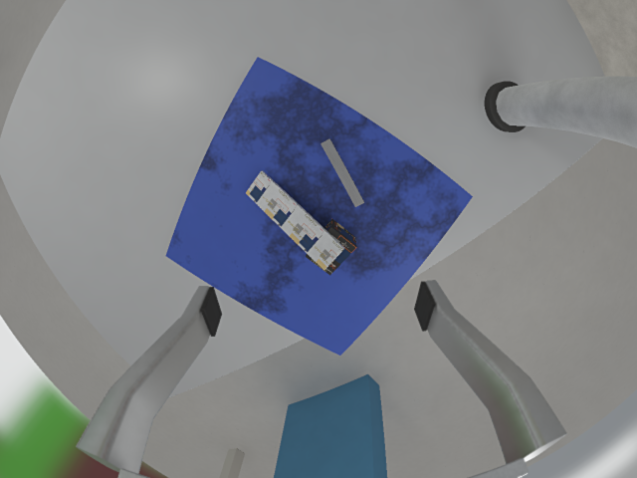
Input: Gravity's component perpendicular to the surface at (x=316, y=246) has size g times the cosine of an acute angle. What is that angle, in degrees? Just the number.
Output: 18
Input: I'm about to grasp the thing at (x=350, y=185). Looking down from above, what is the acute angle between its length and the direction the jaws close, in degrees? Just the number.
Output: 62
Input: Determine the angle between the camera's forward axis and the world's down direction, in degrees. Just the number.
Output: 22
